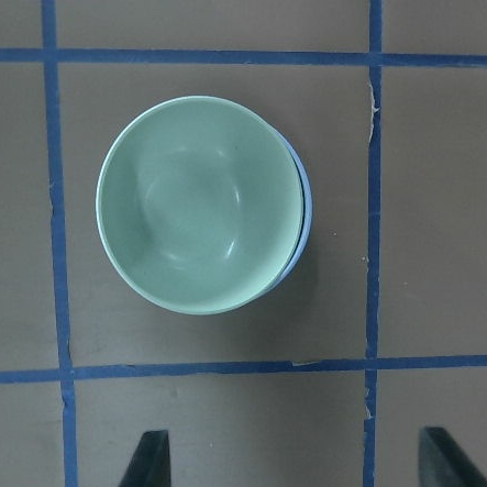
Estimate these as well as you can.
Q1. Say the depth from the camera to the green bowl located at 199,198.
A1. Maybe 37.9cm.

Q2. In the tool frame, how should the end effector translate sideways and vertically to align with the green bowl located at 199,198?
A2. The gripper should go 5.4cm to the left and 8.2cm up.

